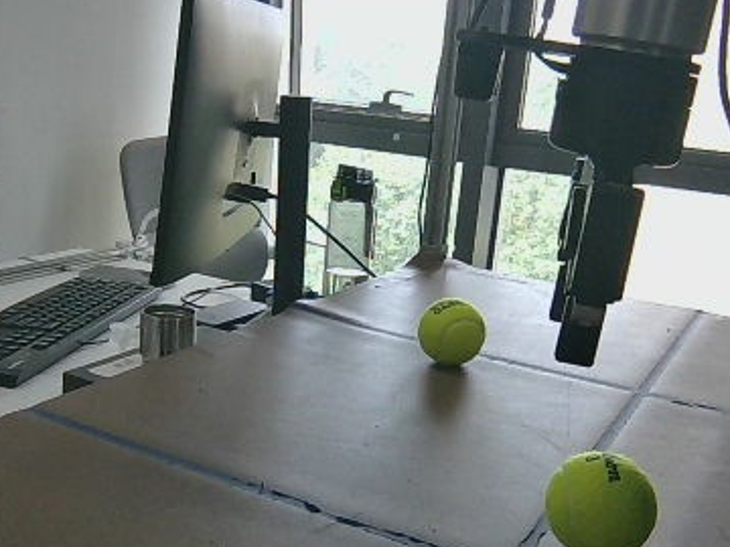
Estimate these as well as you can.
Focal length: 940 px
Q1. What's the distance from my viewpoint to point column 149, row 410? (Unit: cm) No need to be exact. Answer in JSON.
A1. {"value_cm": 76}

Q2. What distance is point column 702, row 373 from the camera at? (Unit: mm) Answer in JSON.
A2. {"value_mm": 1002}

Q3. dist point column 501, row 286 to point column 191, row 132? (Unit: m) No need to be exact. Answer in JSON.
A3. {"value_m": 0.51}

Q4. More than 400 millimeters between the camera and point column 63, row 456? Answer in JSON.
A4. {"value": true}

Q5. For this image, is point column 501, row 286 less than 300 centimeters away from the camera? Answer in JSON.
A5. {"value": true}

